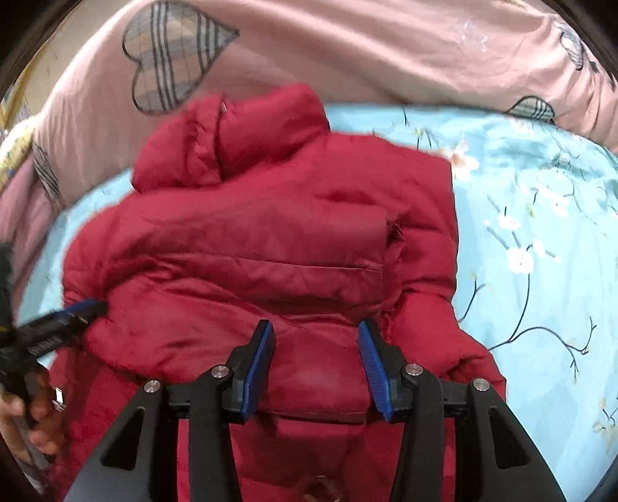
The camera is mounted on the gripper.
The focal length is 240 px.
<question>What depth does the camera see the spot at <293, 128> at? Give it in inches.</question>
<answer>8.2 inches</answer>
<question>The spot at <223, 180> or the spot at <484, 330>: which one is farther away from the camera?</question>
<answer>the spot at <223, 180></answer>
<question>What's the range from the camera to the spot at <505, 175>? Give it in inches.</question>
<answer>7.5 inches</answer>
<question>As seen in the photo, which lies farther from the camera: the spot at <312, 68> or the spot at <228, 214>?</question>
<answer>the spot at <312, 68></answer>
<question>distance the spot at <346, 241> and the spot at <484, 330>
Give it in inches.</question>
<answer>4.5 inches</answer>
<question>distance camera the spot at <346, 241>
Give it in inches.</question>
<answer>4.1 inches</answer>
